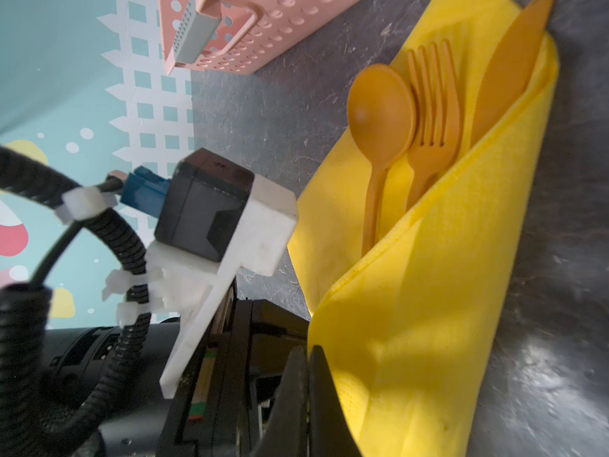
**How far is pixel (465, 50) from me, looking through this camera? No need to be exact.**
Approx. 10 cm.

**Report the depth value at pixel (569, 383). No need to be exact.**
Approx. 9 cm.

**I'm trying to tell which is farther from the camera, pixel (148, 381) or pixel (600, 341).**
Pixel (148, 381).

**Depth estimate for pixel (81, 207), please. No need to be exact.**
Approx. 8 cm.

**the camera and pixel (606, 63) less than 4 cm apart? True or false?**
False.

**Camera-to-pixel (596, 106) range? No need to be exact.**
Approx. 7 cm.

**Any idea how far pixel (596, 106) is from pixel (606, 63)? No need to be exact.**
Approx. 1 cm.

**What is the direct line distance between pixel (569, 383) and pixel (148, 381)? No need to be exact.**
Approx. 16 cm.

